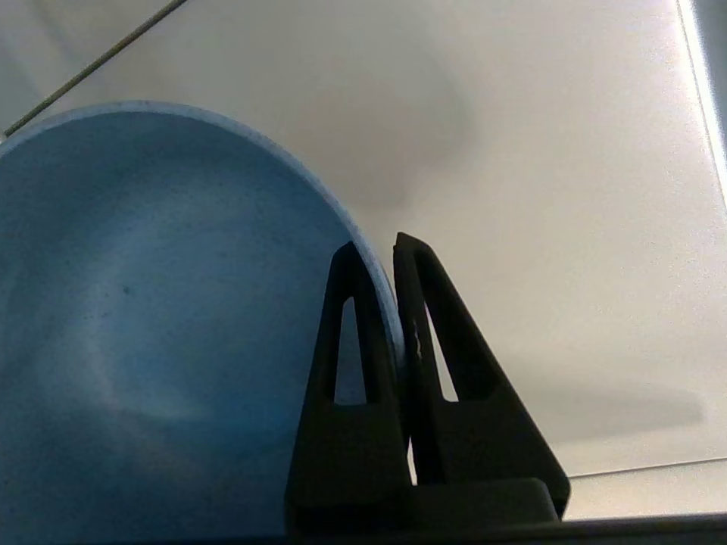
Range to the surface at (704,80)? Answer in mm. 186 mm.
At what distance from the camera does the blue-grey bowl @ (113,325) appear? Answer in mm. 176 mm.
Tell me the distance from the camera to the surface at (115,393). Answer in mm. 175 mm.
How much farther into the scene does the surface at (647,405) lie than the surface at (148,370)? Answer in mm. 80 mm.
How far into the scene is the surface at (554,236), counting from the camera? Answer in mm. 227 mm.
